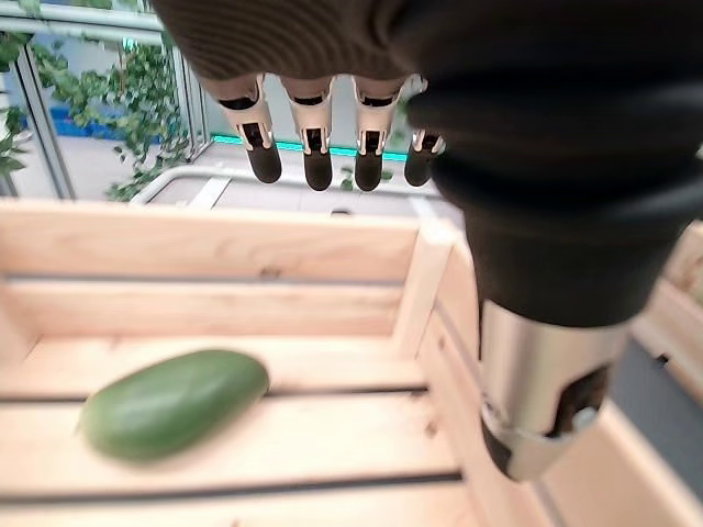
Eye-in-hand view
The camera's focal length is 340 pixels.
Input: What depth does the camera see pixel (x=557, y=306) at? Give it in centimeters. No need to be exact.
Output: 6
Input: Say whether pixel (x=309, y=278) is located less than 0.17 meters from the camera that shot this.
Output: No.
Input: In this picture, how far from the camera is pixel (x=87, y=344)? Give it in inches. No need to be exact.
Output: 11
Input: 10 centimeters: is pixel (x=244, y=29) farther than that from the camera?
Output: No.
